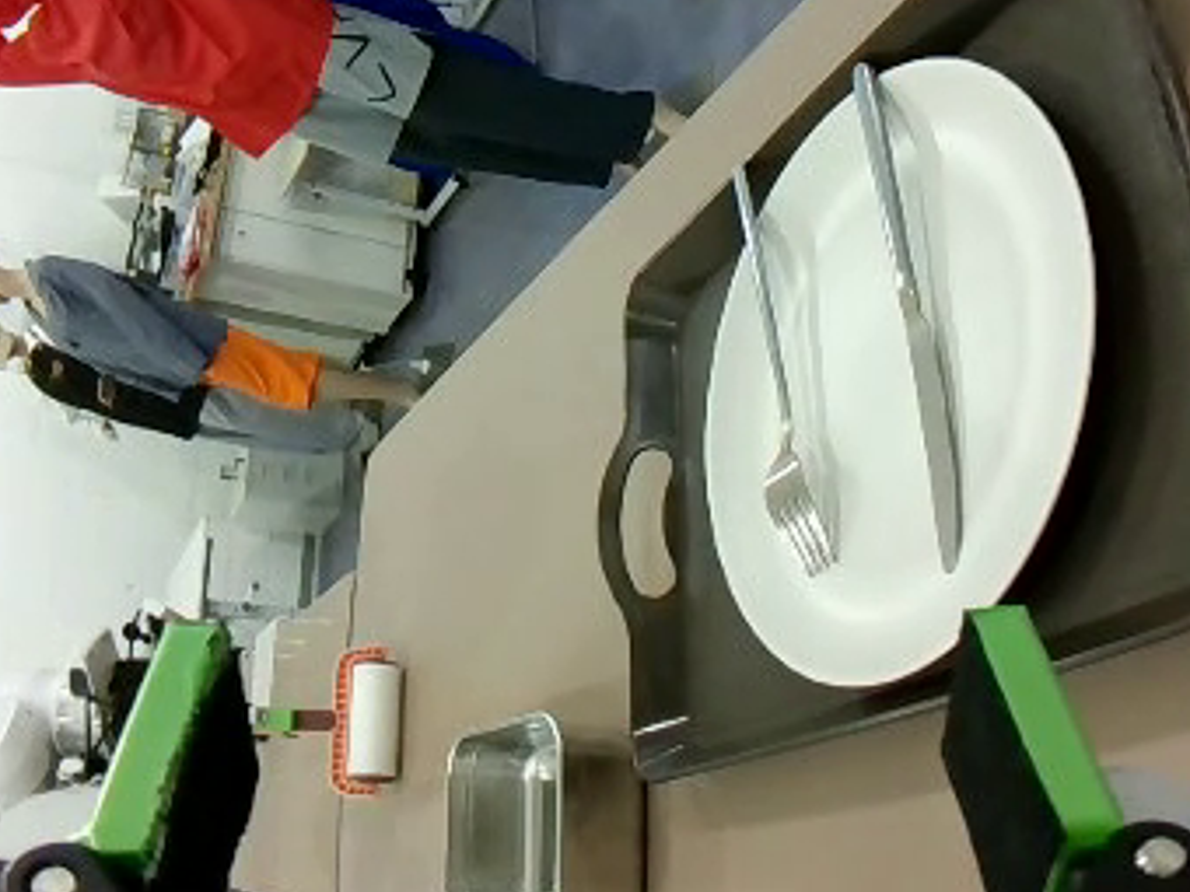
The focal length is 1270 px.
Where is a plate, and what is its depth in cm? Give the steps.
Pixel: (995, 211)
Edges: (843, 683), (956, 60)
Apparent span = sqrt((956 - 843)^2 + (683 - 60)^2) = 633 px
Actual span ≈ 25.3 cm
Distance from the camera = focal length * actual span / apparent span = 1270 * 25.3 / 633 = 50.8 cm
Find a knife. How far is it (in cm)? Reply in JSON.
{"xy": [936, 404], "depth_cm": 47.5}
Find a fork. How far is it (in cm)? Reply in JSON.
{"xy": [785, 484], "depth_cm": 54.6}
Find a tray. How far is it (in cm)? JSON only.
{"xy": [1146, 554], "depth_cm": 38.1}
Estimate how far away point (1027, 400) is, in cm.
42.9
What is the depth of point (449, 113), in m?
2.719
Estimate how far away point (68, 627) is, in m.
4.791
